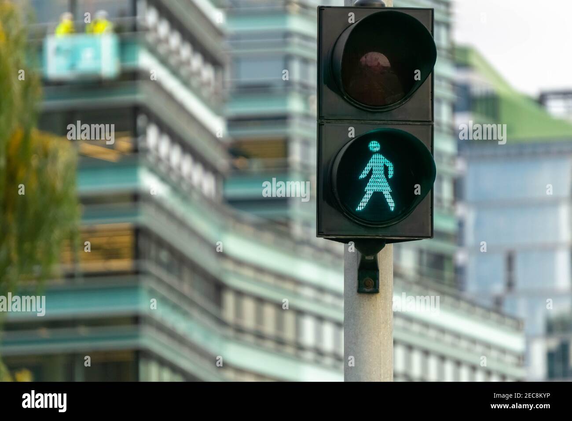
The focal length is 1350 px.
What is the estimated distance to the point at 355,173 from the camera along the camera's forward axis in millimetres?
5723

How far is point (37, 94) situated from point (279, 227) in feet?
131

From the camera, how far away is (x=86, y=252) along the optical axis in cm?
4753

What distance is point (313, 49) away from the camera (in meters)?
66.9

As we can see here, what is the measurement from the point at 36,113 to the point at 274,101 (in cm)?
4558

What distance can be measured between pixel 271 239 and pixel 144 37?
1154cm

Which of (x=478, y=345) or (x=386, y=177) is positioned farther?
(x=478, y=345)

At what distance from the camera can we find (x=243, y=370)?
53.3 m

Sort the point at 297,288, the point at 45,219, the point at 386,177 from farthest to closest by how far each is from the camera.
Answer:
the point at 297,288 > the point at 45,219 > the point at 386,177

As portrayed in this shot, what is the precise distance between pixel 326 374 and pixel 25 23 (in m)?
39.2

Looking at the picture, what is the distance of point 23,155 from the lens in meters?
20.0

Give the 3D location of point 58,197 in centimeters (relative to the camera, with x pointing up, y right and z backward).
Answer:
(20, -343, -2031)

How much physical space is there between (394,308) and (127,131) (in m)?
17.1

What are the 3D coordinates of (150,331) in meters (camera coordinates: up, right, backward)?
(-4.24, -4.76, -47.25)

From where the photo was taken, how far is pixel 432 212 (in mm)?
5672

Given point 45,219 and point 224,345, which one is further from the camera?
point 224,345

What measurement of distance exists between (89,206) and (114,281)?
3046mm

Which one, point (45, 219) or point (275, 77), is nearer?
point (45, 219)

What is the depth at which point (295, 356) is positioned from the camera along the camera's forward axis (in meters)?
56.7

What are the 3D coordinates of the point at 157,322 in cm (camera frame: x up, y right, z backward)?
(-394, -455, -4756)

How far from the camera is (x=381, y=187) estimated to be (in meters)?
5.75

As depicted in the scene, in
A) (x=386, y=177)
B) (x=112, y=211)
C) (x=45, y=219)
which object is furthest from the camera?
(x=112, y=211)

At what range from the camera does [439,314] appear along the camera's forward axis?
66.1 m
